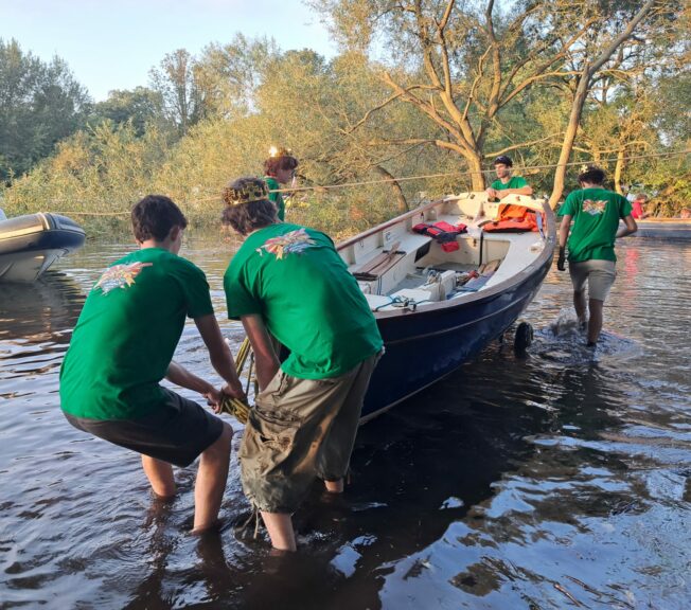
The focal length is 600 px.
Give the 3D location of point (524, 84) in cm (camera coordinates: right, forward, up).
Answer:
(566, 1914, 700)

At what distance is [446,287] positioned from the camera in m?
6.51

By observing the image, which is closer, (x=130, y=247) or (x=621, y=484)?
(x=621, y=484)

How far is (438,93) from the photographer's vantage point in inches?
842

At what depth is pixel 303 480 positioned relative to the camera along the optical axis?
287cm

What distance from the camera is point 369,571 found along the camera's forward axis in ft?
9.89

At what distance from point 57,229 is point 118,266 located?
11.0m

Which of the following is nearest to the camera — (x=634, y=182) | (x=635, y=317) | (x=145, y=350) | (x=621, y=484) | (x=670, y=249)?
(x=145, y=350)

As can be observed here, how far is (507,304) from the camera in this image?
20.1ft

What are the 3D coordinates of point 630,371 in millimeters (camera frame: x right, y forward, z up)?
(2865, 6082, -667)

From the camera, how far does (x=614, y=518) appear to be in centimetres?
342

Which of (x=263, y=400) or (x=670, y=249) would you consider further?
(x=670, y=249)

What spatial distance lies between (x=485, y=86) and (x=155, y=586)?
67.5 ft

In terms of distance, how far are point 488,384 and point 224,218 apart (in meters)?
3.69

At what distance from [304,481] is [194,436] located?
57 cm

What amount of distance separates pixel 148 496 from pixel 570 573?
2.49m

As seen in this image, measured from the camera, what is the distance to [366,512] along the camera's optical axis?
359 centimetres

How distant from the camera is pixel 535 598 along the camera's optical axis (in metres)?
2.78

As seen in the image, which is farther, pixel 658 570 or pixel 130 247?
pixel 130 247

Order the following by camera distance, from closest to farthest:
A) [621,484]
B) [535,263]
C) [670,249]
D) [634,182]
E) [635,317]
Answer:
[621,484] < [535,263] < [635,317] < [670,249] < [634,182]

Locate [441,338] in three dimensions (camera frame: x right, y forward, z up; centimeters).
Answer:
(78, 493, -27)

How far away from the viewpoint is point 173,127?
1718 inches

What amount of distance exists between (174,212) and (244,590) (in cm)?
183
